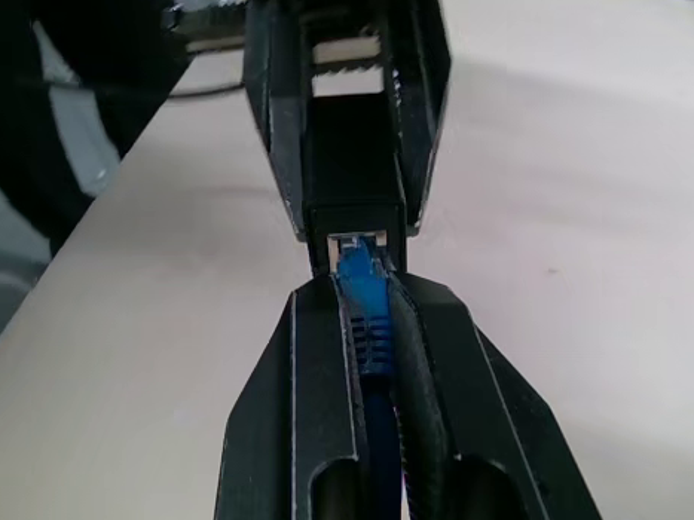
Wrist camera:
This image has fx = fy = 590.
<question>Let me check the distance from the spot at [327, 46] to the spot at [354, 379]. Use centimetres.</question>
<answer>9.7 cm.</answer>
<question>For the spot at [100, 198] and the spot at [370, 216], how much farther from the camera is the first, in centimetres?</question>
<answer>19.6 cm.</answer>
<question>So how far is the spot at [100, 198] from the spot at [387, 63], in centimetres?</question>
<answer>23.4 cm.</answer>
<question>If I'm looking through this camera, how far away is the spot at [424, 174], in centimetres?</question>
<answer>12.3 cm.</answer>
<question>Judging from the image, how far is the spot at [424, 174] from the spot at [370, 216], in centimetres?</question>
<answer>1.5 cm.</answer>
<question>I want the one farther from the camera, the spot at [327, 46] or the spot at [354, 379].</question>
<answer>The spot at [327, 46].</answer>
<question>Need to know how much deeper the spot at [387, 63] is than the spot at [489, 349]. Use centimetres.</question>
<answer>5.5 cm.</answer>
